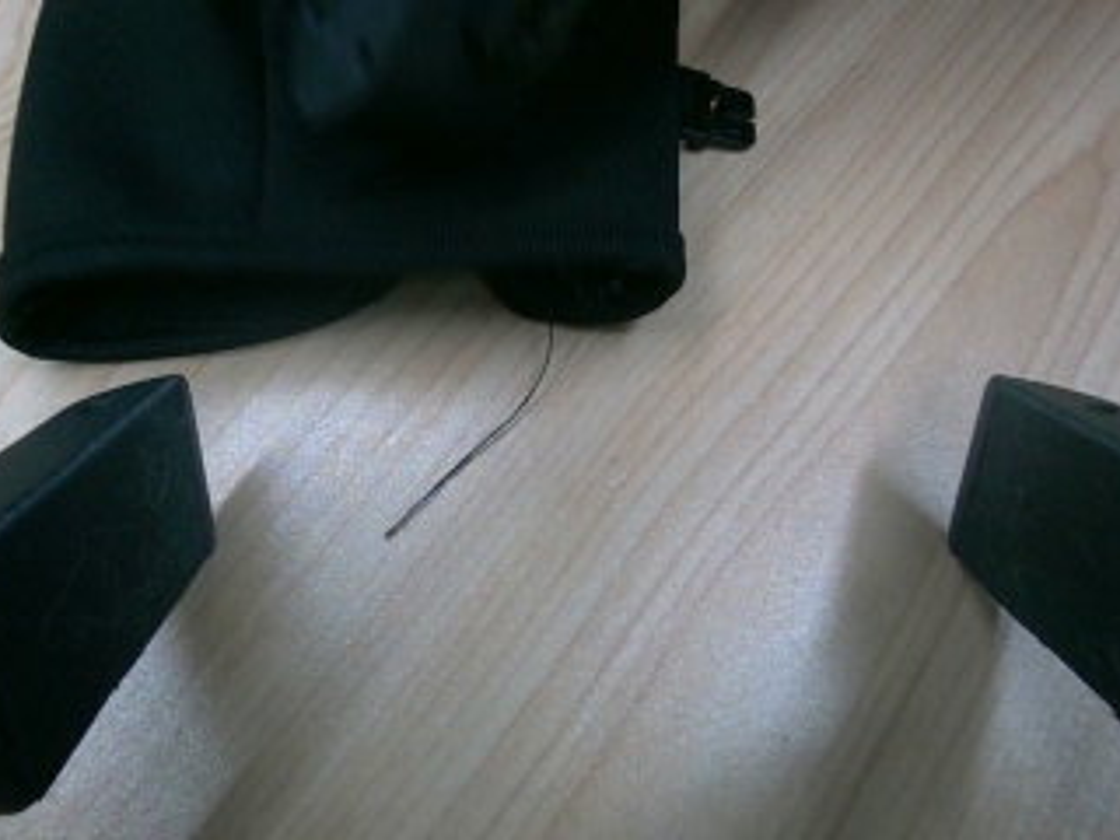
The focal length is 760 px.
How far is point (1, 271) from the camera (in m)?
0.085
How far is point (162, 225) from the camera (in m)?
0.086
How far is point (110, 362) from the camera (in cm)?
10.0
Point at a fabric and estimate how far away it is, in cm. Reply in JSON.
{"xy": [211, 225], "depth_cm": 8.8}
